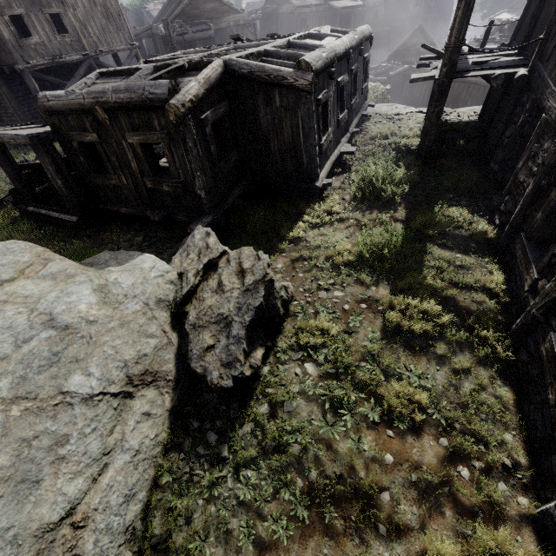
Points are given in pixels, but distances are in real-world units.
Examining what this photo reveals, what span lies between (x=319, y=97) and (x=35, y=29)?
1912 cm

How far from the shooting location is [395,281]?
5.72 meters

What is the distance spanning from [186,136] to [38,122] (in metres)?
19.0

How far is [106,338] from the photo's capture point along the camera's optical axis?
4098 mm

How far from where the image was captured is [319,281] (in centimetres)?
611

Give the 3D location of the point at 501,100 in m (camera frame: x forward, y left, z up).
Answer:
(9.80, -7.89, 6.27)

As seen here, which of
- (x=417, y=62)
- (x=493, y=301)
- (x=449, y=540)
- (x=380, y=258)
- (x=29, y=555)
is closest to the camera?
(x=29, y=555)

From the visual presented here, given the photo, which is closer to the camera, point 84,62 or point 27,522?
point 27,522

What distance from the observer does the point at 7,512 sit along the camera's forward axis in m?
2.77

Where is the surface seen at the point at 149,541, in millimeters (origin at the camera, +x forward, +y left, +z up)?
(3285, 1514, -3116)

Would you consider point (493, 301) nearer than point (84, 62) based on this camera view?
Yes

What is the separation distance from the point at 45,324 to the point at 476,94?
31.9 metres

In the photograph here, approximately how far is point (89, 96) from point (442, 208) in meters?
9.35

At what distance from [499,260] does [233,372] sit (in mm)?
6014

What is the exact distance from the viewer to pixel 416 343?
4.68 m

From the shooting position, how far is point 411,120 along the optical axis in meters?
13.4

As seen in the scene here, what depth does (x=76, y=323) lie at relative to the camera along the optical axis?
4.10 metres

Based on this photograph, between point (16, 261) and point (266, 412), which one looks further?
point (16, 261)

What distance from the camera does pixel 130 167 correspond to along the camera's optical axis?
25.3ft

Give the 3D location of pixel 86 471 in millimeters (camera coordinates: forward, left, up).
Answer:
(3293, 2269, -2290)

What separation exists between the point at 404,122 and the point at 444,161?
5.09m

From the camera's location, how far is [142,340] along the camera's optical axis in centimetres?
435

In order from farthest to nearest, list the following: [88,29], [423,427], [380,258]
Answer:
[88,29] → [380,258] → [423,427]
